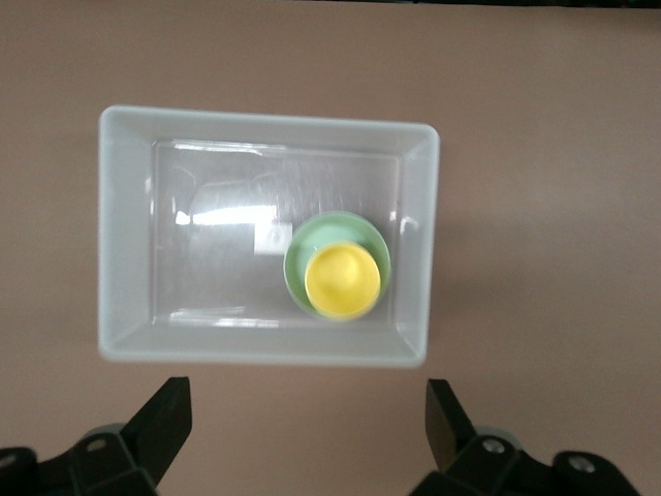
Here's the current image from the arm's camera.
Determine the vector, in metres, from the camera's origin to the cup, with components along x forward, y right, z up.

(0.422, 0.009, -0.029)

